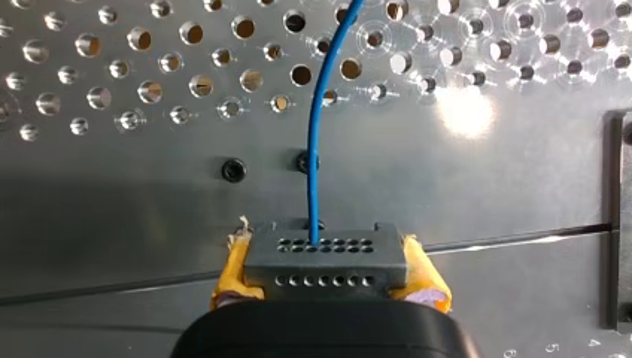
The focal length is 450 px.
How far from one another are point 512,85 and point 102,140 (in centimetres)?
16.7

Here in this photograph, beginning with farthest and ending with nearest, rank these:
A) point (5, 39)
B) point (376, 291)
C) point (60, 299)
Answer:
1. point (60, 299)
2. point (5, 39)
3. point (376, 291)

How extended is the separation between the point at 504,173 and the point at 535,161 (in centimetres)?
1.4

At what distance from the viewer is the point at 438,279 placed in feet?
0.39

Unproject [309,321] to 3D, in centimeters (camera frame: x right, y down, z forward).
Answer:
(-0.2, 2.3, 7.9)

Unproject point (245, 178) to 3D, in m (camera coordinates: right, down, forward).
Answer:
(-0.030, -0.006, 0.187)

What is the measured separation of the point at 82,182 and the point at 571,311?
0.722 feet

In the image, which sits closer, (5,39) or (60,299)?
(5,39)

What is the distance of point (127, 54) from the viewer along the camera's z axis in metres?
0.17

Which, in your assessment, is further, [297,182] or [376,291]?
[297,182]

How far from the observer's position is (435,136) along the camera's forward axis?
7.33 inches

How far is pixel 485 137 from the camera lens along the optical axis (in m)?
0.19

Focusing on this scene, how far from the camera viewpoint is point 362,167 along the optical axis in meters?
0.19

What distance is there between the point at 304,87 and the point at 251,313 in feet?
0.39

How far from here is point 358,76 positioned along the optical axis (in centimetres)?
18.0

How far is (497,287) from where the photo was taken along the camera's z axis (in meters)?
0.20

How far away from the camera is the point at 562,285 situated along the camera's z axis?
0.664 ft

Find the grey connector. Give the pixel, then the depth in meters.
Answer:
(324, 258), 0.114 meters
